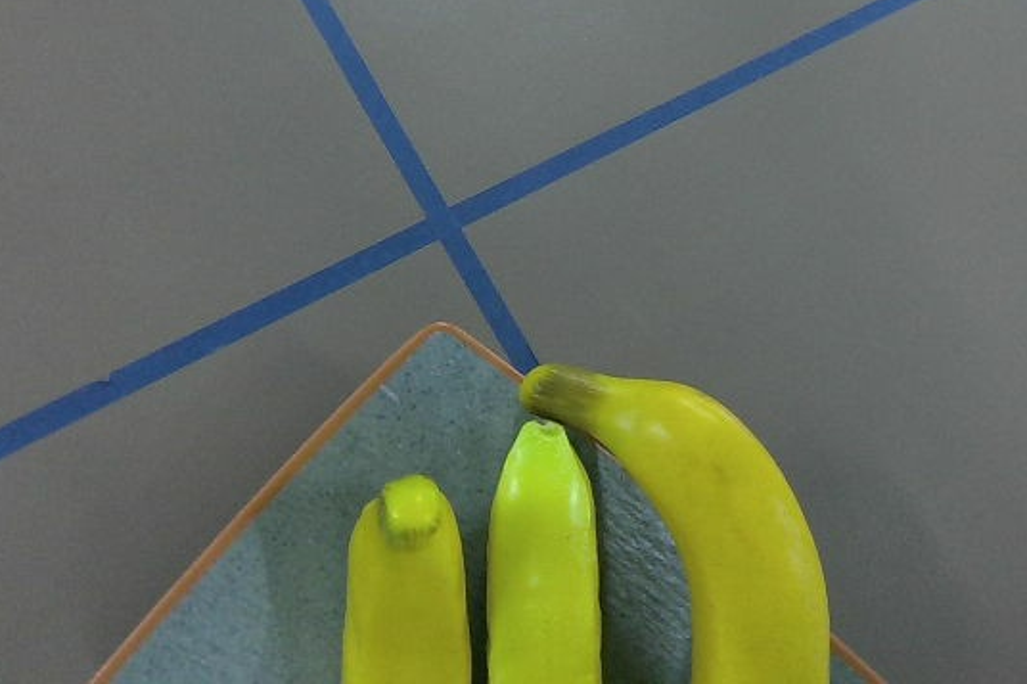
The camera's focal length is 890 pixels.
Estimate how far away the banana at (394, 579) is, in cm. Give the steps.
Real size ≈ 3.2 cm
Edge pixels: (347, 579), (464, 579)
Size in pixels = 464 - 347 = 117 px
Distance from the camera = focal length · real size / size in pixels = 890 · 3.2 / 117 = 24.3 cm
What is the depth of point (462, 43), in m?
0.391
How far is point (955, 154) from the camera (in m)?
0.441
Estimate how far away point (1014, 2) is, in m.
0.484
